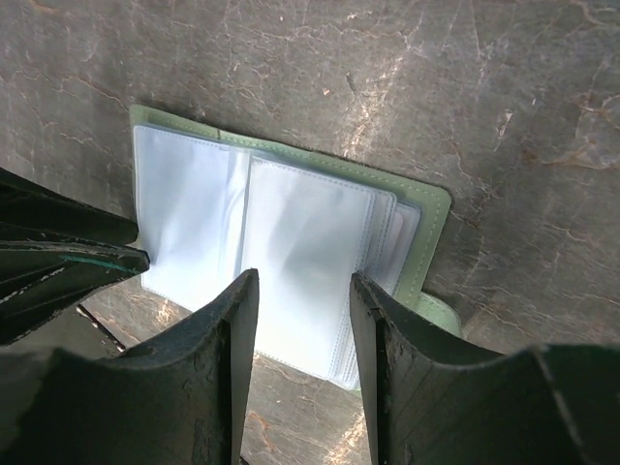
Input: Find the depth of point [164, 48].
Output: 17.9 cm
Input: Measure point [15, 69] to point [368, 51], straight line.
Output: 23.0 cm
Input: Tell me the distance from the viewpoint to point [478, 34].
Output: 12.1 cm
Input: Not the pixel distance, the real one: how far is point [272, 279] from point [523, 211]?
Output: 10.6 cm
Input: What's the 3D distance point [209, 296] to point [164, 48]?
Output: 12.4 cm
